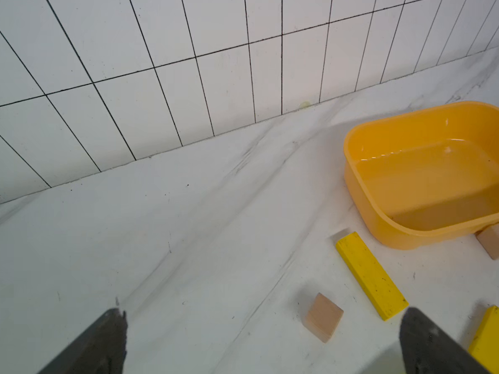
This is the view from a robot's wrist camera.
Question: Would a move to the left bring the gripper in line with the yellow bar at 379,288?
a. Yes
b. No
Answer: b

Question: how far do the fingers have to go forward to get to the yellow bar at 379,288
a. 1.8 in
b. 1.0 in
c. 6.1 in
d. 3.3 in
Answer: c

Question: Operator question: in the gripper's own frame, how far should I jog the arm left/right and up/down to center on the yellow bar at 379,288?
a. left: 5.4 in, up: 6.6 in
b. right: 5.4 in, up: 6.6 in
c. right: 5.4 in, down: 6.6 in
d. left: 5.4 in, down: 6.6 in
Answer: c

